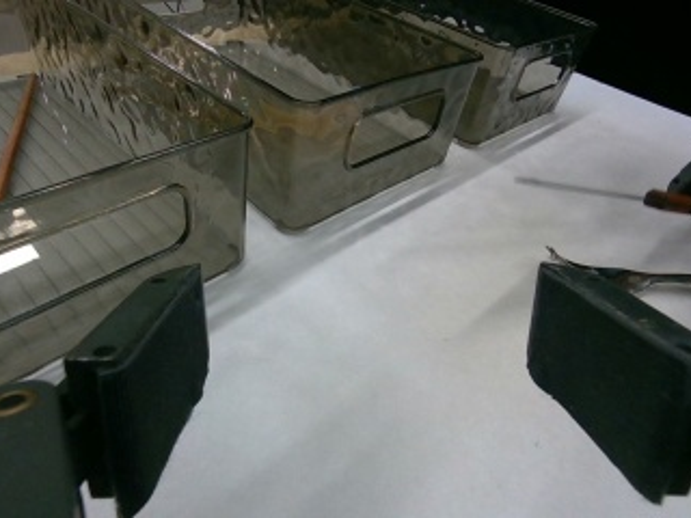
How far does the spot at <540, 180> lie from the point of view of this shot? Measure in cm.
35 cm.
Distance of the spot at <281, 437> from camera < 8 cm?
No.
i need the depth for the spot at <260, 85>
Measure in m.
0.21 m.
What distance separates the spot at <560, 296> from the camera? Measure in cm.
9 cm.
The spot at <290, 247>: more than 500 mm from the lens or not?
No.
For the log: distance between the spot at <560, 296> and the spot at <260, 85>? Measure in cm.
17 cm.
